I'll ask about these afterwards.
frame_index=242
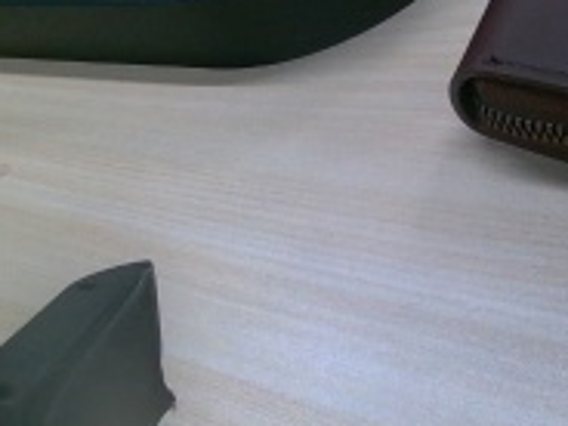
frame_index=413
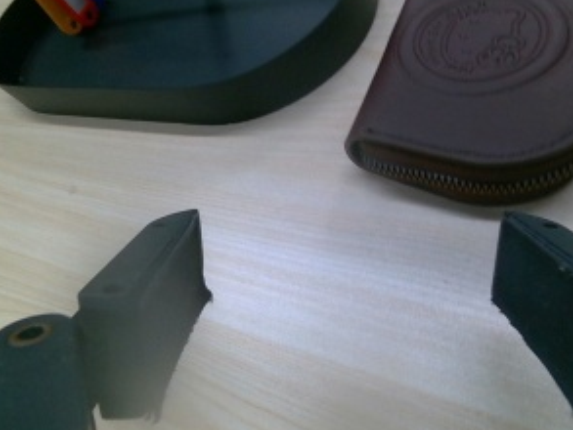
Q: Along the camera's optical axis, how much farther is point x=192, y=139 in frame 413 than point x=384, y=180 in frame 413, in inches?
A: 2.2 inches
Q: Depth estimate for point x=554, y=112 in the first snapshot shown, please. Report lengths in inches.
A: 5.6 inches
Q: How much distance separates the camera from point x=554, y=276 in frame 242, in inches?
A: 5.7 inches
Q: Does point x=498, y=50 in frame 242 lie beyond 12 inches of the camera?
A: No
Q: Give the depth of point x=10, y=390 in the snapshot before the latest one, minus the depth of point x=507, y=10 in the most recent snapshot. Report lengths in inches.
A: -3.5 inches
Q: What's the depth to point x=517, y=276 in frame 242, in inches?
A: 5.8 inches
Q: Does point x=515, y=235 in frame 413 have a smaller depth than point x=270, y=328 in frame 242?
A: Yes
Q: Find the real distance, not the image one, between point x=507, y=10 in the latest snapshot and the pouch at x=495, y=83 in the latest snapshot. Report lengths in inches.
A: 1.5 inches
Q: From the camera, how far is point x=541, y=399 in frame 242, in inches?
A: 5.1 inches
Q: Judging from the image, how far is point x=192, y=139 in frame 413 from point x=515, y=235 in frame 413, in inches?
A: 7.2 inches
